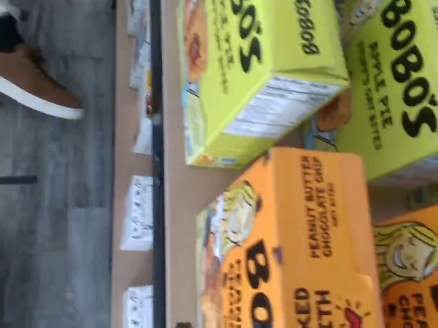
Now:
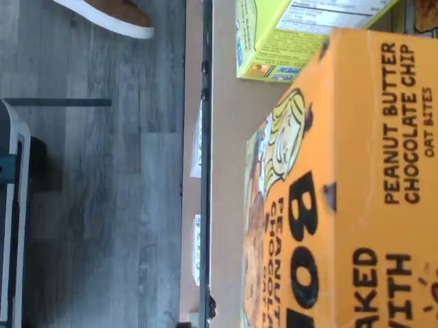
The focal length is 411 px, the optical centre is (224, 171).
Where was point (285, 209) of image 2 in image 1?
[243, 267]
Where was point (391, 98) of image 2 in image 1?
[310, 190]
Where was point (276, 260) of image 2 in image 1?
[237, 307]
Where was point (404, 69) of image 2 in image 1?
[316, 171]
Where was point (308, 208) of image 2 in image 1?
[263, 264]
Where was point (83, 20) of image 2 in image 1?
[12, 101]
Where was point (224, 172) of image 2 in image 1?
[179, 242]
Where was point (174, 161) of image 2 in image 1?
[103, 236]
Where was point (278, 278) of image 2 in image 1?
[239, 320]
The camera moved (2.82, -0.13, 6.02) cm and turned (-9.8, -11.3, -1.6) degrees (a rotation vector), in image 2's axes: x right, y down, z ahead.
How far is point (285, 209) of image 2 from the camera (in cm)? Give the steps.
Match in image 1: (243, 267)
Lens distortion: small
Corrected for the turn = (243, 267) rotated by (9.8, 11.3, 1.6) degrees = (323, 198)
Parallax in x = 323 - 285 = 38 px
Pixels from centre = 323 - 224 = 99 px
Depth = (focal length * move right - pixels from centre * move ahead) / parallax = (411 * 2.82 - 99 * 6.02) / 38 = (1159.02 - 595.98) / 38 = 563.04 / 38 = 14.8 cm
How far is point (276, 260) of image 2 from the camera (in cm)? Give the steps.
Match in image 1: (237, 307)
Lens distortion: small
Corrected for the turn = (237, 307) rotated by (9.8, 11.3, 1.6) degrees = (315, 236)
Parallax in x = 315 - 276 = 39 px
Pixels from centre = 315 - 224 = 91 px
Depth = (focal length * move right - pixels from centre * move ahead) / parallax = (411 * 2.82 - 91 * 6.02) / 39 = (1159.02 - 547.82) / 39 = 611.2 / 39 = 15.7 cm
